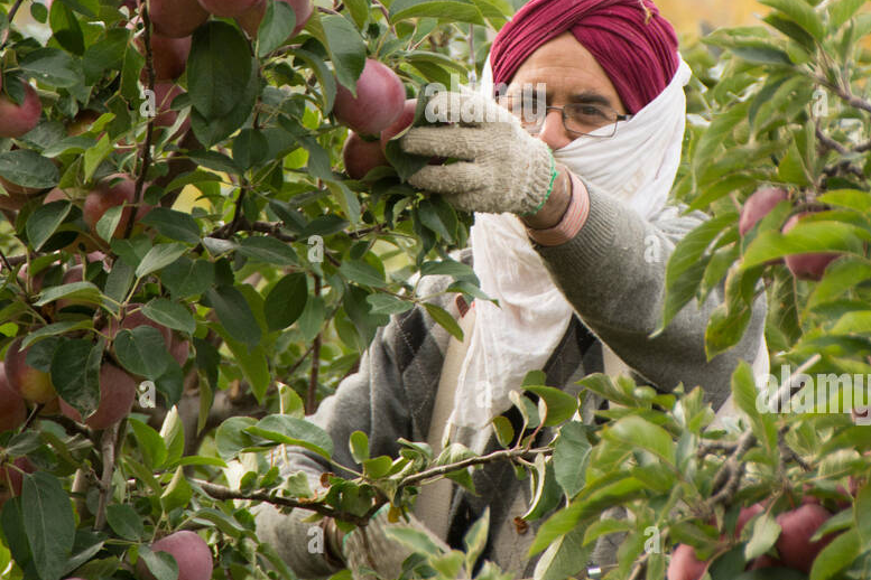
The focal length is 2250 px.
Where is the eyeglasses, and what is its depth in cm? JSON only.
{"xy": [570, 115], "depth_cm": 259.4}
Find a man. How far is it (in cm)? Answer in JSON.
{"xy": [534, 261], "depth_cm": 254.5}
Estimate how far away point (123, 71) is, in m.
1.91
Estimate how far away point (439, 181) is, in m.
1.97
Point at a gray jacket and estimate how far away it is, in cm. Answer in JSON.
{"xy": [599, 319], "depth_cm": 230.9}
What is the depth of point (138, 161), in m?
1.89
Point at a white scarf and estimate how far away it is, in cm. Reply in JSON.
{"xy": [526, 271], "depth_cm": 256.6}
